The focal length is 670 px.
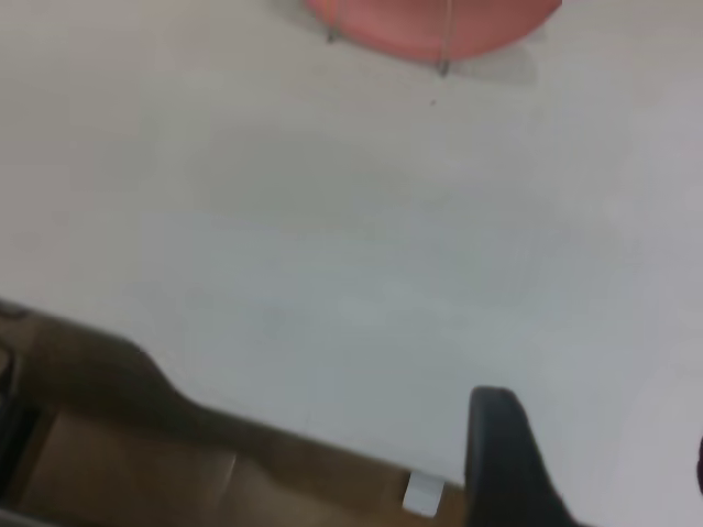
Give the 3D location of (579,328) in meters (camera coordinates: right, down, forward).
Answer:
(0.143, 0.041, 0.424)

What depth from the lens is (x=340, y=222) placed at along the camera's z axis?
436 mm

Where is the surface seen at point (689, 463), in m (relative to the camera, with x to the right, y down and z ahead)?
(0.200, 0.119, 0.401)

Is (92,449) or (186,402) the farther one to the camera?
(92,449)

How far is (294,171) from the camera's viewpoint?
44.6 centimetres

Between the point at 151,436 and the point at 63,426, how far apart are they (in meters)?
0.153

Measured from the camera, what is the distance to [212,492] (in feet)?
3.763

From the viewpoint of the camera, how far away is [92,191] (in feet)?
1.417

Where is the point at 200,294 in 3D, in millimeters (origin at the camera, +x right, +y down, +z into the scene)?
(-94, 19, 415)

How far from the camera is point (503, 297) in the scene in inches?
16.81

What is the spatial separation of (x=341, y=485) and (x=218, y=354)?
0.827 m

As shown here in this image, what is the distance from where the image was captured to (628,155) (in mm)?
467

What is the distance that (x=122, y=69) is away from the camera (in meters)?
0.462

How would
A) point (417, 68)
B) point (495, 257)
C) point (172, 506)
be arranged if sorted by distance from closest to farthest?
point (495, 257), point (417, 68), point (172, 506)

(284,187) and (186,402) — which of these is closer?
(186,402)

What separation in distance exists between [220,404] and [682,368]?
0.284 m

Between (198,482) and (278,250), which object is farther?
(198,482)

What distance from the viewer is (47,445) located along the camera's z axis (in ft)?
3.798

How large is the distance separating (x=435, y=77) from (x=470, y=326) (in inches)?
7.12

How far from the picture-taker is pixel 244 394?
397mm

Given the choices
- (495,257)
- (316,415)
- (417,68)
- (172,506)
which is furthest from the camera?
(172,506)

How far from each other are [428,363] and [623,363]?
12.1cm

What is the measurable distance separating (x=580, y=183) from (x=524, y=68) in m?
0.094
